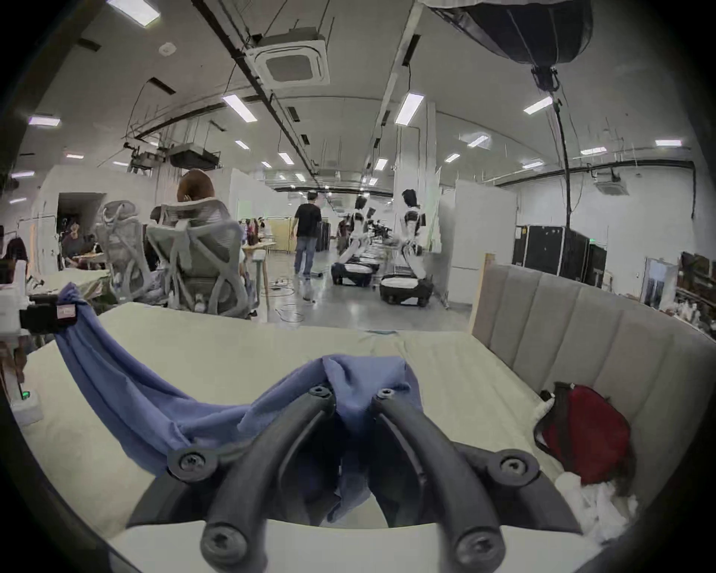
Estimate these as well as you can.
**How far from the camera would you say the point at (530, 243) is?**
About 3055 millimetres

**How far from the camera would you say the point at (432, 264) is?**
About 3355 millimetres

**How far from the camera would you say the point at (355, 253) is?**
About 3618 millimetres

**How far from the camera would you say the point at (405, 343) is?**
About 782 millimetres

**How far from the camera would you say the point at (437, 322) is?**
About 2223 millimetres

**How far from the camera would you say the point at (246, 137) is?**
About 5279 millimetres

